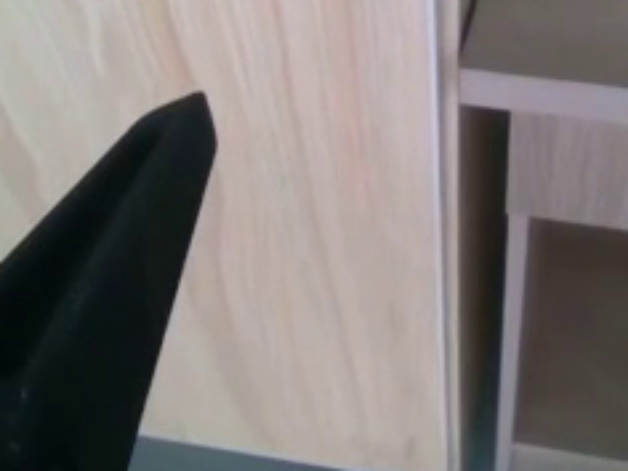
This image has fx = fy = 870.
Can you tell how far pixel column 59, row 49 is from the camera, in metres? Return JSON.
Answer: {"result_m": 0.54}
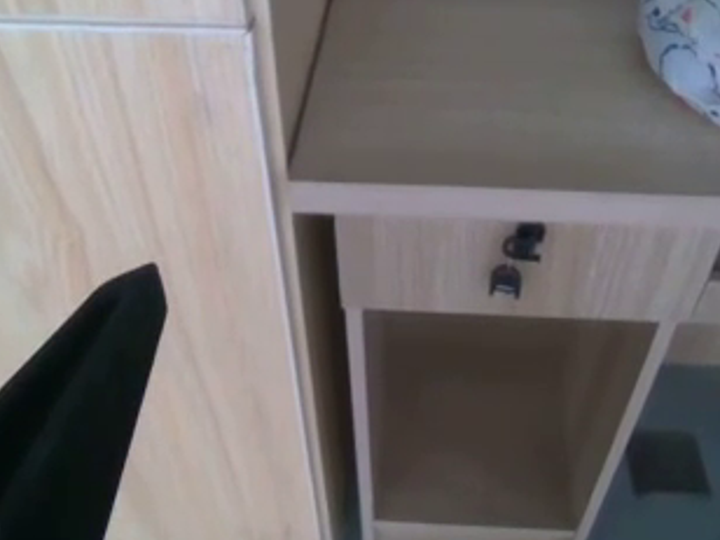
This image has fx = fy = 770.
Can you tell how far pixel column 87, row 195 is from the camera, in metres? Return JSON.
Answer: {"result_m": 0.54}
